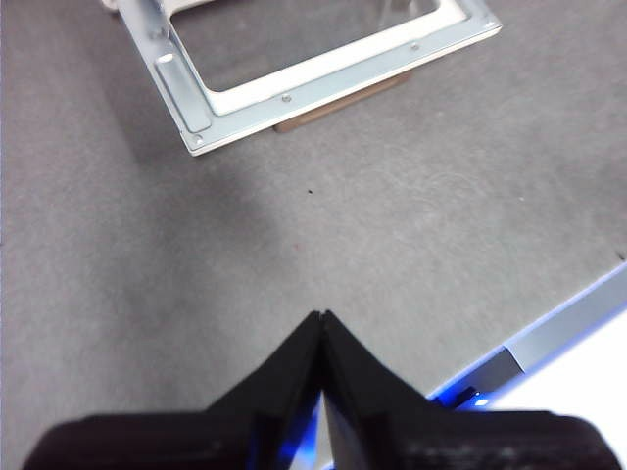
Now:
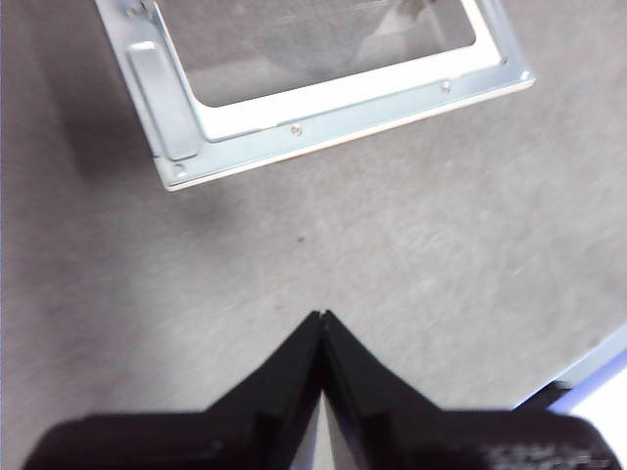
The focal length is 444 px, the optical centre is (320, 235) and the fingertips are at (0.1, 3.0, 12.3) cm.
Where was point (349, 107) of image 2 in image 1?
[329, 75]
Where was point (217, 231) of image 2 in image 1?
[240, 192]
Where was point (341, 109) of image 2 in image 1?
[322, 77]
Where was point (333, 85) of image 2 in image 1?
[314, 61]
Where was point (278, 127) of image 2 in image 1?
[272, 98]
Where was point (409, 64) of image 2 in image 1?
[379, 34]
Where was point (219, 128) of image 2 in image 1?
[226, 106]
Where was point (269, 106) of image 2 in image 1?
[263, 84]
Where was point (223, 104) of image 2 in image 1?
[228, 88]
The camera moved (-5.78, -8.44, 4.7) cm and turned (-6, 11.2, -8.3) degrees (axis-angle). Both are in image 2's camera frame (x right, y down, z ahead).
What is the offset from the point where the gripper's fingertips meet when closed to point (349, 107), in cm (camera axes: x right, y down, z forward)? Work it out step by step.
Match in image 1: (329, 75)
Lens distortion: small
With the camera's turn undone = (329, 75) rotated by (6, -11.2, 8.3) degrees = (268, 15)
Shift in y = 15 - 107 = -92 px
Pixels from centre = 15 - 235 = -220 px
Depth = (focal length · move down - pixels from centre · move ahead) / shift = (444 · (-8.44) - (-220) · 4.7) / (-92) = (-3747.36 - (-1034)) / (-92) = -2713.36 / (-92) = 29.5 cm
Right of the camera = (x - centre x) · depth / focal length = (349 - 320) · 29.5 / 444 = 1.9 cm
Down from the camera = (y - centre y) · depth / focal length = (107 - 235) · 29.5 / 444 = -8.5 cm
Offset = (right, down, depth) - fingertips = (1.9, -8.5, 29.5) - (0.1, 3.0, 12.3) = (1.8, -11.5, 17.2) cm
If I closed now, would that point be between the fingertips? no
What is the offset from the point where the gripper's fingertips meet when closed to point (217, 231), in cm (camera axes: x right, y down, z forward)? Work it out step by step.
Match in image 1: (240, 192)
Lens distortion: small
With the camera's turn undone = (240, 192) rotated by (6, -11.2, 8.3) degrees = (155, 122)
Shift in y = 122 - 231 = -109 px
Pixels from centre = 122 - 235 = -113 px
Depth = (focal length · move down - pixels from centre · move ahead) / shift = (444 · (-8.44) - (-113) · 4.7) / (-109) = (-3747.36 - (-531.1)) / (-109) = -3216.26 / (-109) = 29.5 cm
Right of the camera = (x - centre x) · depth / focal length = (217 - 320) · 29.5 / 444 = -6.8 cm
Down from the camera = (y - centre y) · depth / focal length = (231 - 235) · 29.5 / 444 = -0.3 cm
Offset = (right, down, depth) - fingertips = (-6.8, -0.3, 29.5) - (0.1, 3.0, 12.3) = (-6.9, -3.3, 17.2) cm
If I closed now, would that point be between the fingertips? no
